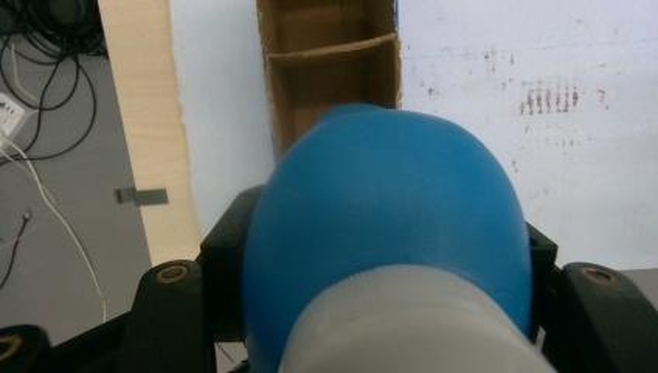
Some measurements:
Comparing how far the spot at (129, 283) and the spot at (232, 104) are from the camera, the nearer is the spot at (232, 104).
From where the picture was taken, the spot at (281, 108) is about 29cm away.
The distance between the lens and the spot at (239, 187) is 44cm.
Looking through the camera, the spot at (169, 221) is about 46cm away.
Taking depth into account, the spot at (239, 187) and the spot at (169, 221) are 12cm apart.
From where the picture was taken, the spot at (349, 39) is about 39cm away.
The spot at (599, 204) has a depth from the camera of 44cm.
